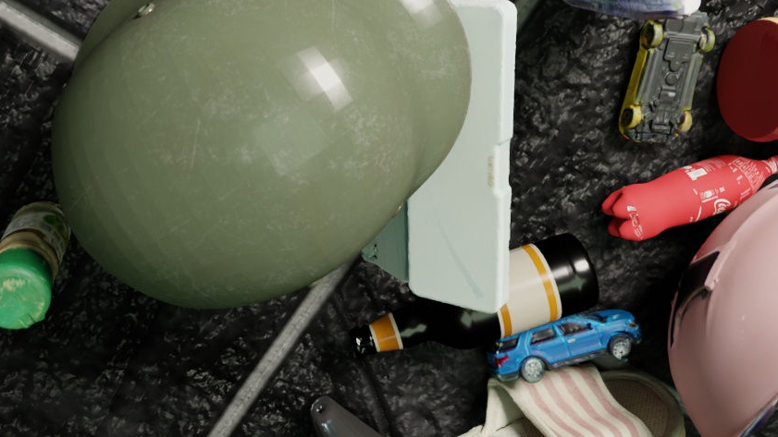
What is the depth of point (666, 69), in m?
0.597
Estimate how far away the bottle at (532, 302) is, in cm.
62.9
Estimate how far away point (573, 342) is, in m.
0.634
